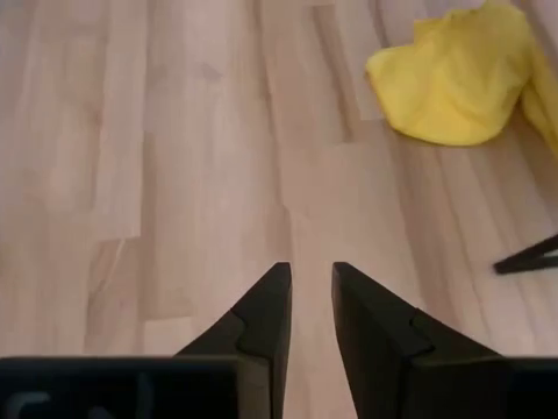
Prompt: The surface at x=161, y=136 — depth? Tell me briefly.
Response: About 39.9 cm.

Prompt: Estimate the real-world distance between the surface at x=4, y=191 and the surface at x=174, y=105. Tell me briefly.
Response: Best guess: 19.1 cm.

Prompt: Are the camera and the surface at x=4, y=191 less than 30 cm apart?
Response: no

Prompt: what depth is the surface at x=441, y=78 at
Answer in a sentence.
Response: That's 41.4 cm.

